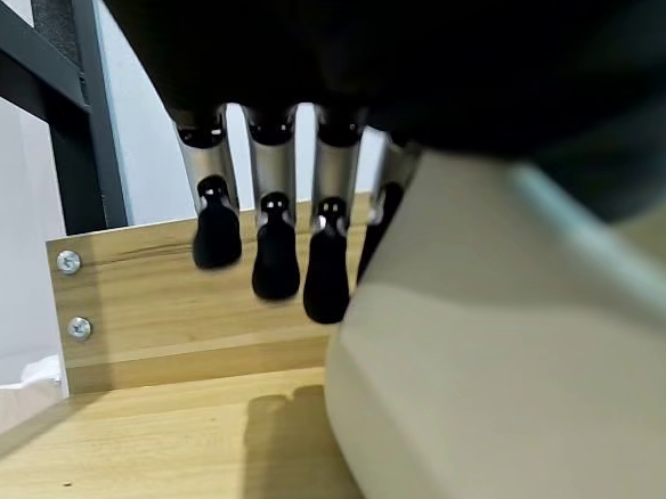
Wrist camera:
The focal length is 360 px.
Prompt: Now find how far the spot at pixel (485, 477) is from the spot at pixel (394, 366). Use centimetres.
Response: 2.1 cm.

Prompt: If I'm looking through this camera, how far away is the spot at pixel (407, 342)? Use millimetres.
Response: 62 mm.

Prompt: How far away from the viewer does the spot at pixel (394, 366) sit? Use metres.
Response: 0.062 m.

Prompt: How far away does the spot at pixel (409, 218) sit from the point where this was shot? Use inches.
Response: 2.8 in.

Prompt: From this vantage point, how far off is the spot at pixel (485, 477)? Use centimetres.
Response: 5.0 cm.

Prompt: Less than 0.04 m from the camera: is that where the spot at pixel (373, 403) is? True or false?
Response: False.

